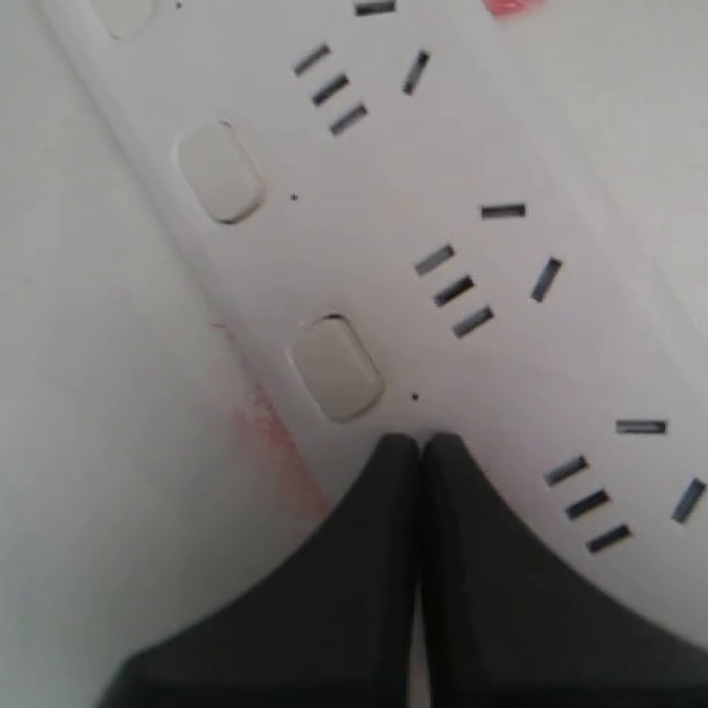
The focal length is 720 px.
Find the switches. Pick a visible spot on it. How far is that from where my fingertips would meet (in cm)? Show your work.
Where the fingertips would meet: pixel (422, 528), depth ≈ 12.0 cm
Switches: pixel (334, 368), depth ≈ 13.3 cm
Forward = object depth − fingertip depth = 13.3 − 12.0 = 1.3 cm
Right of the fingertips ≈ -1.6 cm
Down from the fingertips ≈ -2.6 cm
Straight-line distance = √(forward² + right² + down²) = √(1.3² + (-1.6)² + (-2.6)²) = 3.3 cm
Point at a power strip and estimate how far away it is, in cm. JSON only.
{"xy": [562, 356], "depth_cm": 12.3}
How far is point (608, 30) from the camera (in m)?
0.125
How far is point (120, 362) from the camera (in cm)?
15.1
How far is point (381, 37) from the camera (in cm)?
12.8
